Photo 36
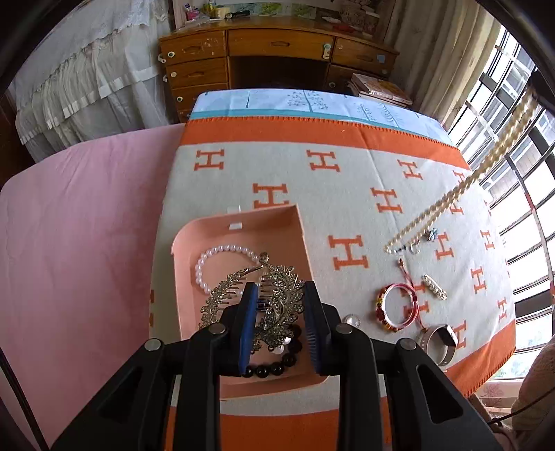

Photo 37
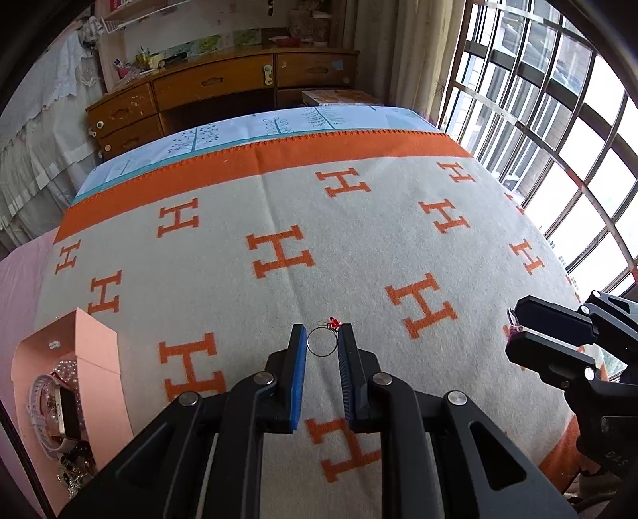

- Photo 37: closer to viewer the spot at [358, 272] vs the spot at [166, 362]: The spot at [166, 362].
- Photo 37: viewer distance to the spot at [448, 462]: 4.7 cm.
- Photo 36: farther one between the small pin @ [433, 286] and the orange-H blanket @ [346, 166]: The orange-H blanket.
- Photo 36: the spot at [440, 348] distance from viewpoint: 19.8 cm.
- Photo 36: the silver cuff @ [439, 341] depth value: 20.2 cm.
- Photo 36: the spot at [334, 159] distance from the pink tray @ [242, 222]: 18.7 cm.
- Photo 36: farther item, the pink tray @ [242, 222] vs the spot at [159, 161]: The spot at [159, 161].
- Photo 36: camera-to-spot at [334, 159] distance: 31.3 cm.
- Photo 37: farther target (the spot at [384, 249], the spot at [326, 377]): The spot at [384, 249].
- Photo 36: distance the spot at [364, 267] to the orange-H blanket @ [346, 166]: 16.1 cm.
